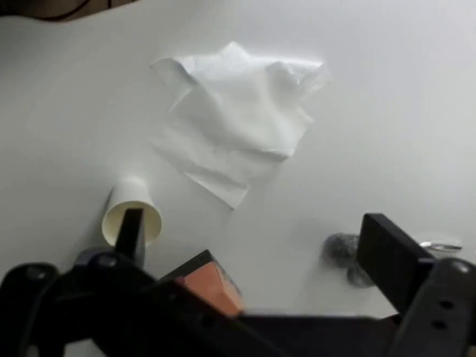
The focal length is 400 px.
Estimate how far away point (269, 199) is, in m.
0.727
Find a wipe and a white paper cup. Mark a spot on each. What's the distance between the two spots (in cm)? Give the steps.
Wipe: pixel (231, 131), depth ≈ 64.5 cm
White paper cup: pixel (129, 196), depth ≈ 58.2 cm
Gap across the image ≈ 18.8 cm
Depth gap = 64.5 - 58.2 = 6.3 cm
Distance = √(gap across the image² + depth gap²) = √(18.8² + 6.3²) = 19.8 cm
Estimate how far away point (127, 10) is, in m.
0.564
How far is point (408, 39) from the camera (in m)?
0.647
